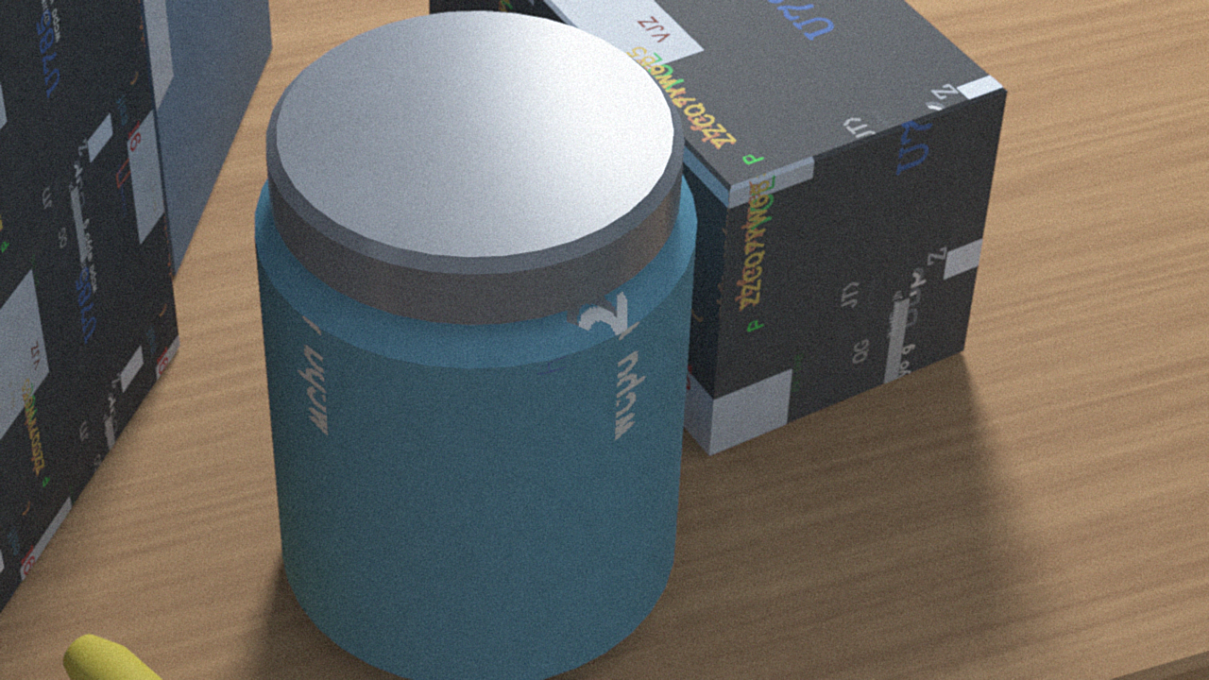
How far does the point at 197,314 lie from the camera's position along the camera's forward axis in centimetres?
56.0

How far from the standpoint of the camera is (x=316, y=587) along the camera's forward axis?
1.570 ft

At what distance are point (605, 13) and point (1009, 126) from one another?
13.7cm

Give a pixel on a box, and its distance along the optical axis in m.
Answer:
(811, 191), 0.495 m

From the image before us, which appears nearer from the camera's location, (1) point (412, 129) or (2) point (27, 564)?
(1) point (412, 129)

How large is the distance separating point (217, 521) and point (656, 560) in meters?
0.093

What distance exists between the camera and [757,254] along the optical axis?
1.636 feet

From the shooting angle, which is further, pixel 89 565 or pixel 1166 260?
pixel 1166 260

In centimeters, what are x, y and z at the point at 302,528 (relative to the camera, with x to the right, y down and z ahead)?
(-5.6, 3.5, 47.2)

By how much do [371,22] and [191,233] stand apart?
9.3cm

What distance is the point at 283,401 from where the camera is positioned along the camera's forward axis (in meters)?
0.453

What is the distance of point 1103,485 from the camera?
1.735 feet

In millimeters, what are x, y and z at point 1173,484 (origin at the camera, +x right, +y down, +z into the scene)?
(118, 30, 530)

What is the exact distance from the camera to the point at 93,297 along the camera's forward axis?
1.645ft

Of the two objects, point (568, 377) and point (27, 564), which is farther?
point (27, 564)

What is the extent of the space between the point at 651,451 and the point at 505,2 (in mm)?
129

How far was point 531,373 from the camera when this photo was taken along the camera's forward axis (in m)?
0.424

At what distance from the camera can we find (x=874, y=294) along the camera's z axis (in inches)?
20.73
